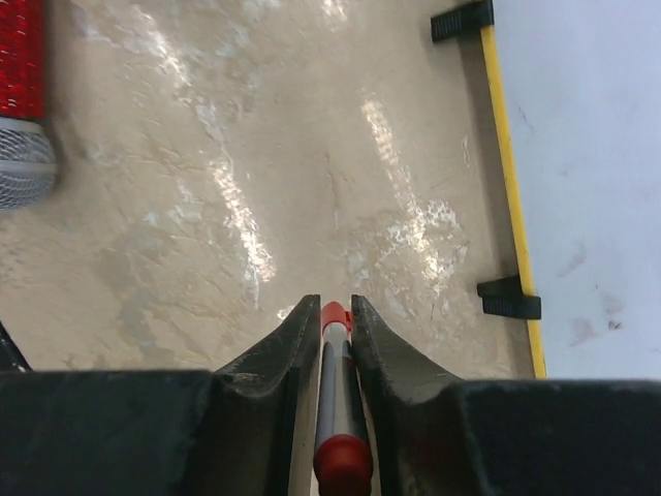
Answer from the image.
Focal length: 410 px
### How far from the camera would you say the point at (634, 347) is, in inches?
7.9 in or so.

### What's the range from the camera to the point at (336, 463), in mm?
Somewhere near 71 mm.

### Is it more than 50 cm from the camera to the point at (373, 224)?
no

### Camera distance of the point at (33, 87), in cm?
20.4 cm.

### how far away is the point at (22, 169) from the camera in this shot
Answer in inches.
Its depth is about 7.9 in.

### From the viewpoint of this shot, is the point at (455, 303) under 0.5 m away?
yes

